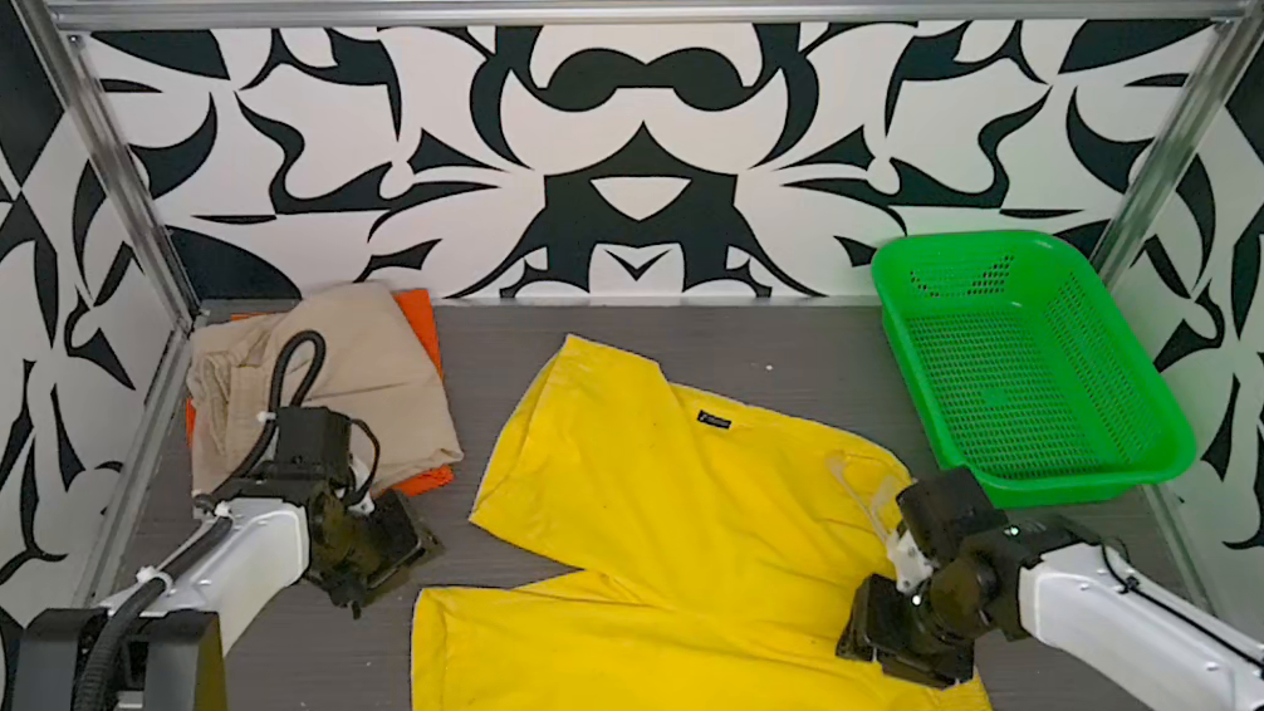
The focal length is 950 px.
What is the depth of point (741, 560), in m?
0.984
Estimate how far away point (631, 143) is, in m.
1.109
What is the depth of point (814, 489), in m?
1.054
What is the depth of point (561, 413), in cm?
109.3
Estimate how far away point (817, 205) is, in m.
1.186
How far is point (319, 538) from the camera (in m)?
0.700
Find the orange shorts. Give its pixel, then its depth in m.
(246, 318), 1.156 m
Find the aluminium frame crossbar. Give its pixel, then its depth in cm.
(684, 5), 95.6 cm
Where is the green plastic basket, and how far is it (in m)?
(1030, 382), 1.161 m
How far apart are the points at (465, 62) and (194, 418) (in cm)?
49.1
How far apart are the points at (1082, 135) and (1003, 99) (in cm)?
11.6
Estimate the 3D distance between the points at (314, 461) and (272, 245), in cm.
55.1
